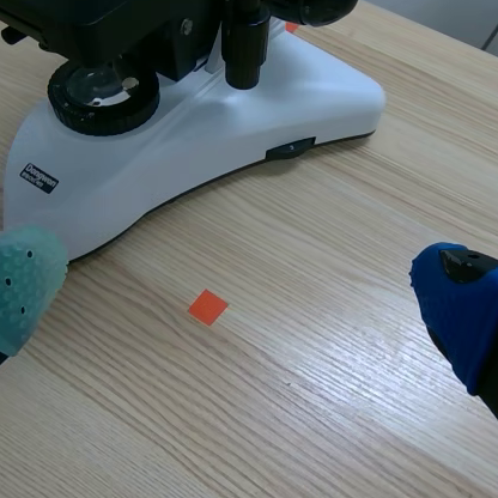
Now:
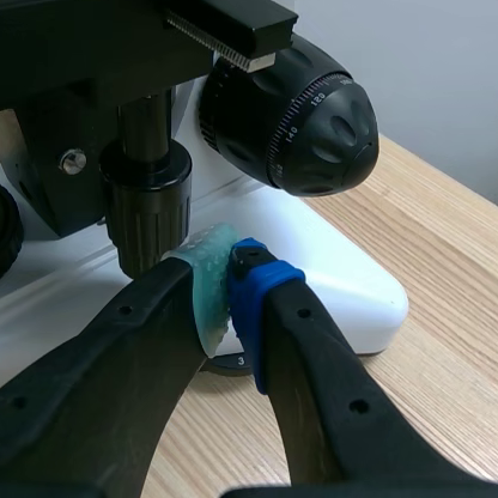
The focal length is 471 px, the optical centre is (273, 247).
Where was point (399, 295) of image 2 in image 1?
[379, 90]
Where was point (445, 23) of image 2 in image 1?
out of view
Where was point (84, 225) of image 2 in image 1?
[187, 72]
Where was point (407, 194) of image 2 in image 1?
[367, 32]
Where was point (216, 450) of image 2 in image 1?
[289, 202]
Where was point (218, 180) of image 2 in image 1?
hidden
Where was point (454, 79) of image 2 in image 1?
out of view
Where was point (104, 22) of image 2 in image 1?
out of view
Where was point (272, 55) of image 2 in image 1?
out of view
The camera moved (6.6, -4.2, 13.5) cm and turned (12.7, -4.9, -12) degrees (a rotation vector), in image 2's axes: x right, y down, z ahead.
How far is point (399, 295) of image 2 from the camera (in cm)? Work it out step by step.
Same point in image 1: (379, 90)
Lens distortion: small
Corrected for the turn = (379, 90) rotated by (-12.7, 4.9, 12) degrees = (436, 225)
Shift in y = 225 - 295 = -70 px
Pixels from centre = 225 - 247 = -22 px
Depth = (focal length * move down - pixels from centre * move ahead) / shift = (471 * (-4.2) - (-22) * 13.5) / (-70) = (-1978.2 - (-297)) / (-70) = -1681.2 / (-70) = 24.0 cm
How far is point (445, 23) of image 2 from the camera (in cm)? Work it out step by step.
Same point in image 1: out of view, so can't triangulate
Depth by eye ≈ 93.9 cm
